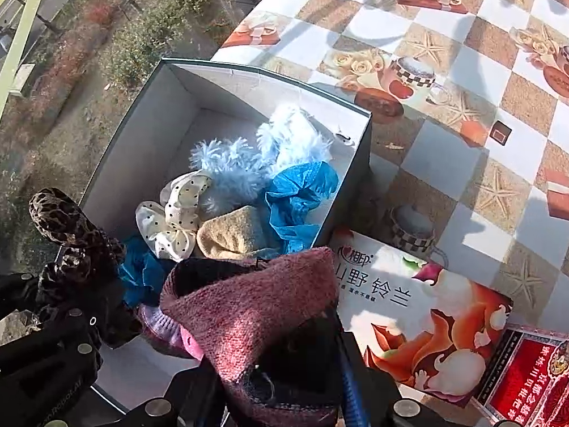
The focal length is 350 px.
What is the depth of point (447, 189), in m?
0.306
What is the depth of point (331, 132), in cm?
29.7
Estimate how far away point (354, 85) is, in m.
0.340
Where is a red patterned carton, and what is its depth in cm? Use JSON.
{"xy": [568, 389], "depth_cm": 13.3}
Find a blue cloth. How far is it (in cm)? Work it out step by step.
Position in the image: (297, 190)
Edge pixels: (280, 238), (313, 162)
Size in the image = √((313 - 280)² + (238 - 162)²) = 83 px
Physical size ≈ 6.8 cm
Depth = focal length · physical size / size in the image = 350 · 6.8 / 83 = 28.7 cm
